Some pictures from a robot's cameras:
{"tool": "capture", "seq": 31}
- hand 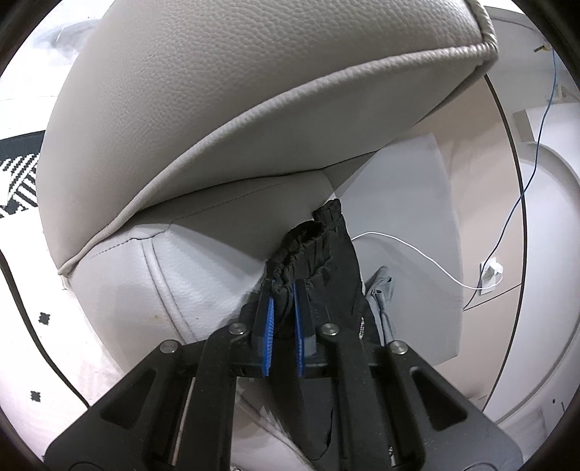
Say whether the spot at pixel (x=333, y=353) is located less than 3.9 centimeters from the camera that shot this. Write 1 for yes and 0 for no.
0
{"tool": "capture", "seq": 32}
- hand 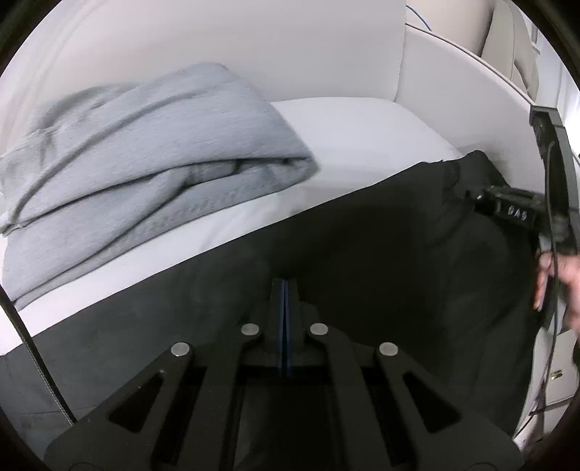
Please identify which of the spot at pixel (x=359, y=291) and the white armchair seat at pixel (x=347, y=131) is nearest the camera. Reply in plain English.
The closer one is the spot at pixel (x=359, y=291).
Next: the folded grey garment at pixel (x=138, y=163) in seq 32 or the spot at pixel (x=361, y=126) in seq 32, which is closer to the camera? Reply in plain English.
The folded grey garment at pixel (x=138, y=163) in seq 32, it seems.
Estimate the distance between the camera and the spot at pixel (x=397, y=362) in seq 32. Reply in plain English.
Around 5.7 centimeters.
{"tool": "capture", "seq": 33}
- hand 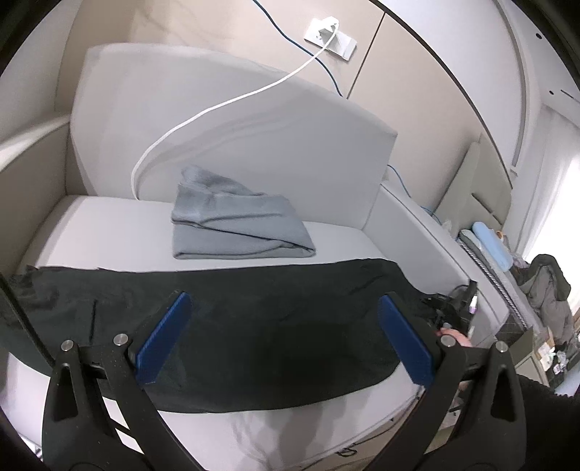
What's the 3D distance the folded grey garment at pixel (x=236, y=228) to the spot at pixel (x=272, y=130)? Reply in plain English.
The distance is about 28.0 centimeters.
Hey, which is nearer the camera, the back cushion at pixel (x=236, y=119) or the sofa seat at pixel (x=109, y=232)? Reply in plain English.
Should be the sofa seat.
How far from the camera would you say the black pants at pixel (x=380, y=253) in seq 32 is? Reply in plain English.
15.3 centimeters from the camera.
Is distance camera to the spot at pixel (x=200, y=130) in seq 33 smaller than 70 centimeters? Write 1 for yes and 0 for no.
1
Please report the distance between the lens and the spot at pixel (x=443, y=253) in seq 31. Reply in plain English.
Looks like 73.6 centimeters.
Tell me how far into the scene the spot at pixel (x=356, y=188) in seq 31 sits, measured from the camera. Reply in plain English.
It's about 79.7 centimeters away.
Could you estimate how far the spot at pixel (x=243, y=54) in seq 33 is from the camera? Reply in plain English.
Maybe 49.2 centimeters.
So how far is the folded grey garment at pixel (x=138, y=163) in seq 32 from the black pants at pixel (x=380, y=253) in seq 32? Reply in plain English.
Estimated: 20.7 centimeters.
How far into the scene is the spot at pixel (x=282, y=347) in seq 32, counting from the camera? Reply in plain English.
Depth: 7.1 centimeters.
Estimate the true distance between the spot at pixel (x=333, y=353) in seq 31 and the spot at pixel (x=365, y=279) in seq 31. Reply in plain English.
About 83.6 centimeters apart.
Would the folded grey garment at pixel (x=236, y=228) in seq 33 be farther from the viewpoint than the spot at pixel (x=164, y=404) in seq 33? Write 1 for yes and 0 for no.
1
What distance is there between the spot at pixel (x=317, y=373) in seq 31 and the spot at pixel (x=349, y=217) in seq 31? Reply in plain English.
They're about 79.5 centimeters apart.
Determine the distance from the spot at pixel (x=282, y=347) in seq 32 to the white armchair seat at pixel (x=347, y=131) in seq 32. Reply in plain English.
I'd say 29.0 centimeters.
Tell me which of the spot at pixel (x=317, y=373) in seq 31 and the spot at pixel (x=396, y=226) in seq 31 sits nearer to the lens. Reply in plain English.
The spot at pixel (x=317, y=373) in seq 31 sits closer.
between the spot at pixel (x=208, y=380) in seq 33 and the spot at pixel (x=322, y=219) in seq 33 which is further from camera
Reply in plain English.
Farther: the spot at pixel (x=322, y=219) in seq 33
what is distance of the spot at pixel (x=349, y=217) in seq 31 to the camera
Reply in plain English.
82.0 centimeters.
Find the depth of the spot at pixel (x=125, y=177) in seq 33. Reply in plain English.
45.1 centimeters or so.
